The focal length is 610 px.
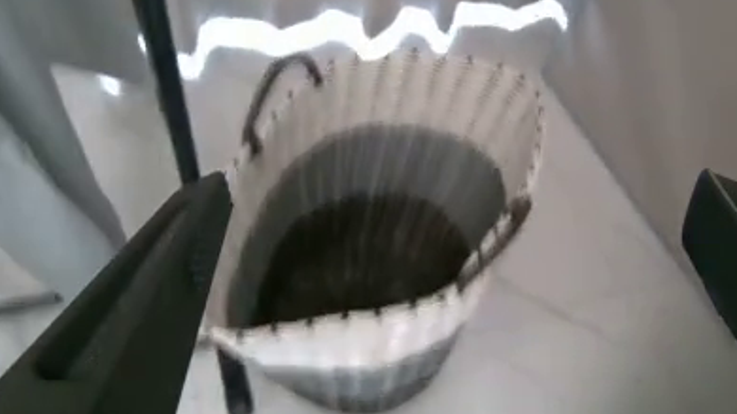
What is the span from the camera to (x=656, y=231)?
1.276 metres

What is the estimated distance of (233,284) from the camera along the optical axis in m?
0.759

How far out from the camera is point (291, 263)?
101.4 centimetres

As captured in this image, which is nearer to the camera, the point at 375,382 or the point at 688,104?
the point at 375,382

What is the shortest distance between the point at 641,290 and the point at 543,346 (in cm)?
25.8

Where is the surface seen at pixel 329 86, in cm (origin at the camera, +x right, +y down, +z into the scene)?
(-4.9, -15.6, 79.7)

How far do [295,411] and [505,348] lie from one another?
1.261 feet

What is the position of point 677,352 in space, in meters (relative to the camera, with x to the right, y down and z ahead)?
(0.581, 0.274, 1.110)

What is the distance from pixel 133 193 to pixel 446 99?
66.6cm

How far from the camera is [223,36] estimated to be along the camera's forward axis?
1.426 metres

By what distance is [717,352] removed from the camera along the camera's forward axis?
3.651 feet

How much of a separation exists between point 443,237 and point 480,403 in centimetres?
29.2

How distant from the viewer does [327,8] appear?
4.724 ft

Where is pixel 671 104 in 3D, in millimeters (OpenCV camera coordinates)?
(616, -208, 1198)

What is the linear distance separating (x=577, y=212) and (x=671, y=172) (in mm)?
208

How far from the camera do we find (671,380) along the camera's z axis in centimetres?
107.6

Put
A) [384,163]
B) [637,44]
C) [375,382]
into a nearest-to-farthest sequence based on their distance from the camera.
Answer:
1. [375,382]
2. [384,163]
3. [637,44]

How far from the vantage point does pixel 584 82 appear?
1.430 m

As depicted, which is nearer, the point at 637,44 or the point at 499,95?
the point at 499,95

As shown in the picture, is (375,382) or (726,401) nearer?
(375,382)

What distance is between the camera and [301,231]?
99.5cm

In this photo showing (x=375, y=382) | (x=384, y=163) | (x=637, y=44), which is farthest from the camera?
(x=637, y=44)

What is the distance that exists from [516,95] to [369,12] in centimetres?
72.8
